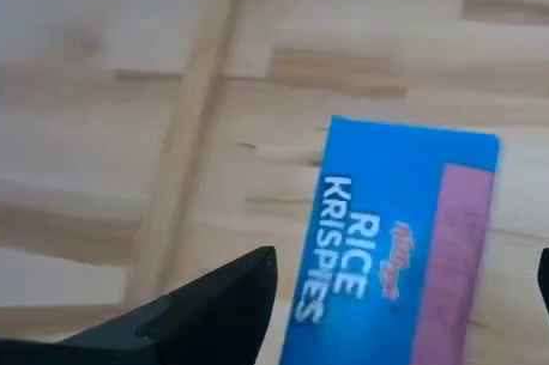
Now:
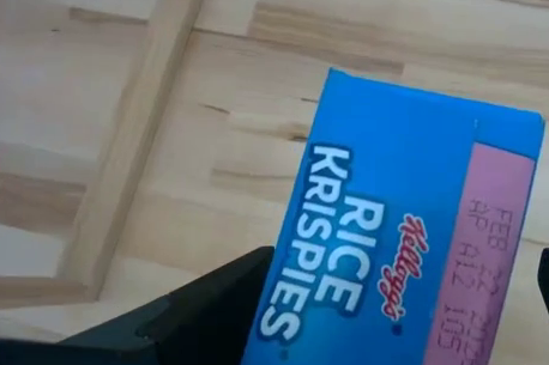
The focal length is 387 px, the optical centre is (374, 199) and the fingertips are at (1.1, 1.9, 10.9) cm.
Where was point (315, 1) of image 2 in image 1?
[325, 41]
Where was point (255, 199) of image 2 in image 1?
[285, 221]
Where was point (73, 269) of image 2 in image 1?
[135, 295]
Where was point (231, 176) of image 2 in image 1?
[263, 203]
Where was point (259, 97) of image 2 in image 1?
[281, 131]
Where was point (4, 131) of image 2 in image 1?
[68, 181]
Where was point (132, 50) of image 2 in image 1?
[171, 103]
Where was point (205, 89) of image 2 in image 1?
[235, 129]
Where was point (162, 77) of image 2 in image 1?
[197, 122]
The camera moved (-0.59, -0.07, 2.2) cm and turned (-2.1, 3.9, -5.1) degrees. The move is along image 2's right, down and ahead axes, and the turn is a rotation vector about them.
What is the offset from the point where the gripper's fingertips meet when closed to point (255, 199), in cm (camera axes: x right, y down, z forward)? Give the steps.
Same point in image 1: (285, 221)
Lens distortion: small
With the camera's turn undone = (285, 221) rotated by (2.1, -3.9, 5.1) degrees = (256, 198)
Disparity in x = 256 - 255 = 1 px, too small to triangulate
Estimated depth ~ 19.9 cm
Right of the camera = (x - centre x) * depth / focal length = (255 - 374) * 19.9 / 387 = -6.1 cm
Down from the camera = (y - centre y) * depth / focal length = (199 - 199) * 19.9 / 387 = 0.0 cm
From the fingertips = (right, down, depth) - fingertips = (-6.1, 0.0, 19.9) - (1.1, 1.9, 10.9) = (-7.2, -1.9, 9.0) cm
Would closing now pinch that exact spot? no
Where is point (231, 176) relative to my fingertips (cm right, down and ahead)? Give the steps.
Same point in image 1: (263, 203)
Lens distortion: small
With the camera's turn undone = (263, 203) rotated by (2.1, -3.9, 5.1) degrees = (235, 177)
Disparity in x = 235 - 231 = 4 px, too small to triangulate
Estimated depth ~ 20.3 cm
Right of the camera = (x - centre x) * depth / focal length = (231 - 374) * 20.3 / 387 = -7.5 cm
Down from the camera = (y - centre y) * depth / focal length = (176 - 199) * 20.3 / 387 = -1.2 cm
From the fingertips = (right, down, depth) - fingertips = (-7.5, -1.2, 20.3) - (1.1, 1.9, 10.9) = (-8.6, -3.1, 9.4) cm
Would closing now pinch that exact spot? no
